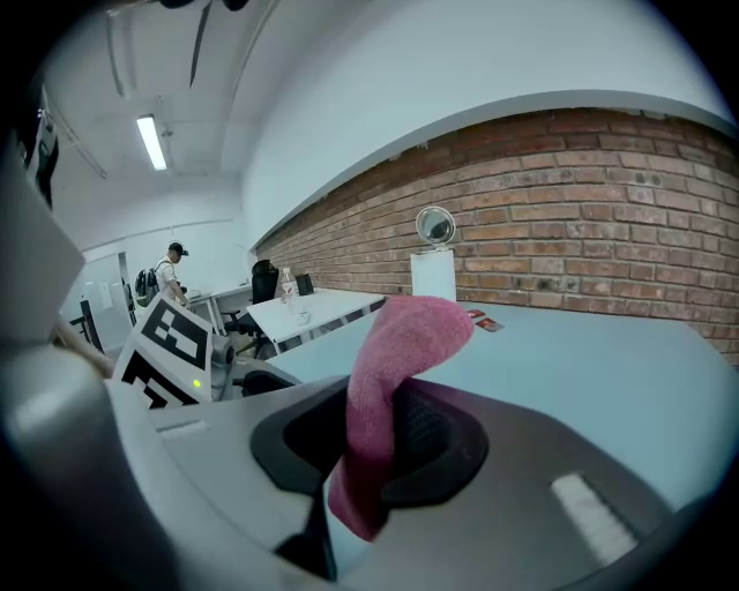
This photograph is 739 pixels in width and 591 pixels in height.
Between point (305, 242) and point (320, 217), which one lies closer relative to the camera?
point (320, 217)

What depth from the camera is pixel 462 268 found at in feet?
2.12

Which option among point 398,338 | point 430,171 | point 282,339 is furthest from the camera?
point 430,171

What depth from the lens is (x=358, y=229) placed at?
1014 mm

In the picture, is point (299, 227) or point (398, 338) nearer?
point (398, 338)

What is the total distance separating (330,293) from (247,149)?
364.6 cm

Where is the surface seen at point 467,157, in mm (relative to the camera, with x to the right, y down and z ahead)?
(357, -501, 517)

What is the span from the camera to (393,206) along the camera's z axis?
2.652ft

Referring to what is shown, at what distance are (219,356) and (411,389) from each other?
0.16 meters

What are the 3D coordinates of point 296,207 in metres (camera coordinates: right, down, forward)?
(-0.610, -0.661, 1.250)

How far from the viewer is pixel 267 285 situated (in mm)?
1791

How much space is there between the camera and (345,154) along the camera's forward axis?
0.76m

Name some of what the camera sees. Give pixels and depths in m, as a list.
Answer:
- cloth (398, 348): 0.088 m

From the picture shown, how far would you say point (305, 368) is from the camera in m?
0.37

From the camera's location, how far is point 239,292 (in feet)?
10.19

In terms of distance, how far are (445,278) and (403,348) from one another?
1.425ft

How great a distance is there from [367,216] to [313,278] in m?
0.88

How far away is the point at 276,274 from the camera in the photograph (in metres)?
1.90
